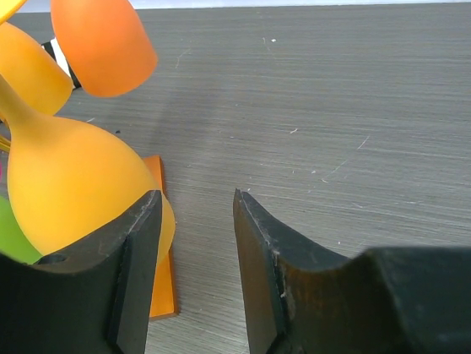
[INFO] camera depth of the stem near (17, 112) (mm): 145
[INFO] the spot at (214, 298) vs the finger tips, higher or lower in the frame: lower
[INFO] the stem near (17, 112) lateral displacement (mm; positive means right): -79
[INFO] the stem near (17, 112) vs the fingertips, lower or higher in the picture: higher
